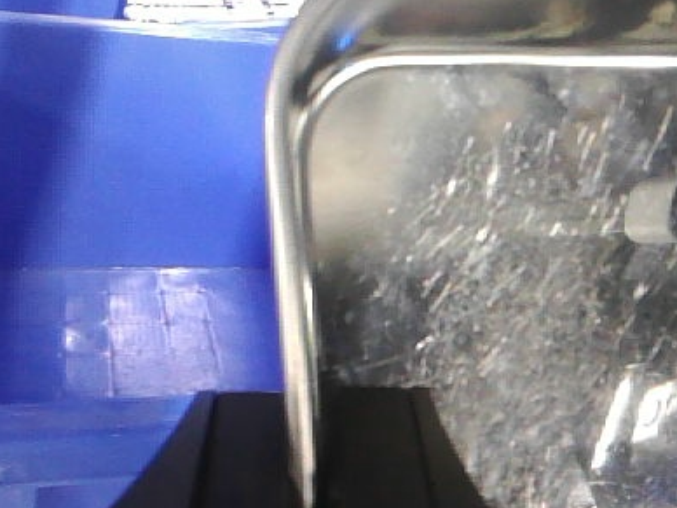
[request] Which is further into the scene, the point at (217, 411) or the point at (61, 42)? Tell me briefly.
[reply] The more distant is the point at (61, 42).
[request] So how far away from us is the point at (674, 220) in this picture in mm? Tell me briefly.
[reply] I'd say 194mm.
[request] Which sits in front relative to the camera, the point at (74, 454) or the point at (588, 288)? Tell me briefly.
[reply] The point at (588, 288) is closer to the camera.
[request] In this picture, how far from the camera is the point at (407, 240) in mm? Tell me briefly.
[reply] Roughly 173mm.
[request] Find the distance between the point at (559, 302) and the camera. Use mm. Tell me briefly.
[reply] I'd estimate 185mm.
